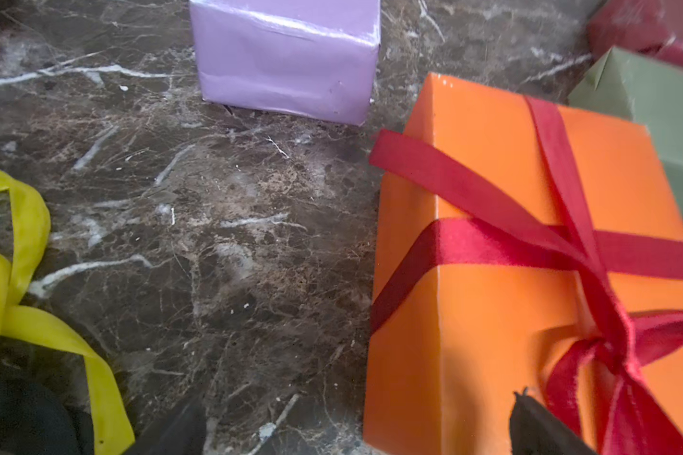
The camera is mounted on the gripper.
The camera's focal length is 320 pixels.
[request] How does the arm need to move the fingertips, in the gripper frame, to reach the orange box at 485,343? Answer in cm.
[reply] right: 4.7 centimetres, up: 0.2 centimetres and forward: 2.5 centimetres
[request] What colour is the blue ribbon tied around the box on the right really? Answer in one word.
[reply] Red
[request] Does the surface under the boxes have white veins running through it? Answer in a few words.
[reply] Yes, it does.
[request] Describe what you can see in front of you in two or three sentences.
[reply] Several wrapped or plain-coloured boxes sit on a dark brown marbled surface with white veins. A large orange box tied with a red ribbon is on the right, with green and red items behind it, and a light purple box is at the top. A yellow ribbon curls in at the left, and dark gripper tips show at the bottom edge.
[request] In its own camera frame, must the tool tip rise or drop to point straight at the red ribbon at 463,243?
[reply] up
